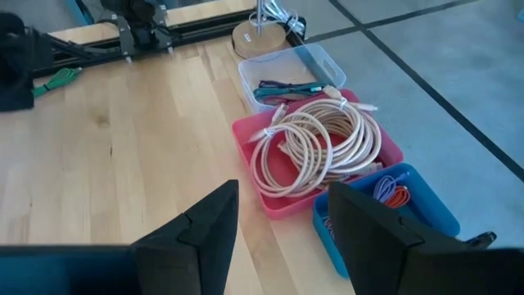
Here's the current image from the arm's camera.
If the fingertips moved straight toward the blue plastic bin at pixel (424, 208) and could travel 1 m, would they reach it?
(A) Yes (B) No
A
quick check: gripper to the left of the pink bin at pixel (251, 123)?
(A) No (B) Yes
A
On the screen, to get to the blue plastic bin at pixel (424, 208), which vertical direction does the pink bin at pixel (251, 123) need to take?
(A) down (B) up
A
